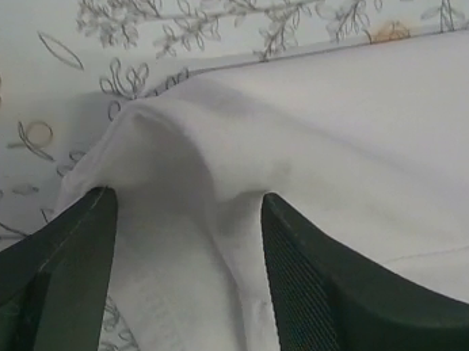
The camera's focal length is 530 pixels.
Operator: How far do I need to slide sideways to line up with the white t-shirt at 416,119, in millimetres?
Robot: right: 80
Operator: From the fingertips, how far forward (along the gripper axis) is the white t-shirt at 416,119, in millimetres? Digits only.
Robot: 41
